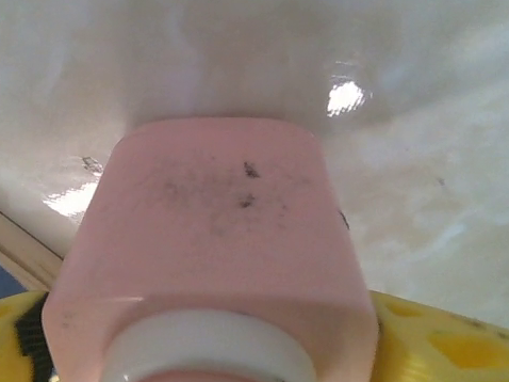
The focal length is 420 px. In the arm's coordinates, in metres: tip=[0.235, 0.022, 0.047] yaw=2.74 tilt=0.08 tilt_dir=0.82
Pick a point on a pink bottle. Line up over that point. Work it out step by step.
Pink bottle: at (208, 235)
Spot straight below the gripper: (202, 198)
Offset right in the image ≈ 0.001 m
Offset up in the image ≈ 0.030 m (as if seen from straight overhead; perspective puts the point's pixel below the landing spot)
Image right, in the arm's axes = (cos(yaw), sin(yaw)) = (cos(2.74), sin(2.74)) = (-0.920, 0.391)
Image up, in the arm's axes = (-sin(yaw), cos(yaw)) = (-0.391, -0.920)
Move = offset right × image right + offset up × image up = 0.001 × (-0.920, 0.391) + 0.030 × (-0.391, -0.920) = (-0.013, -0.027) m
Goal = tip + move = (0.235, 0.022) + (-0.013, -0.027) = (0.222, -0.005) m
Length of the move = √((-0.013)² + (-0.027)²) = 0.030 m
Lined up already (within 0.02 m)? 0.030 ≥ 0.02, so no
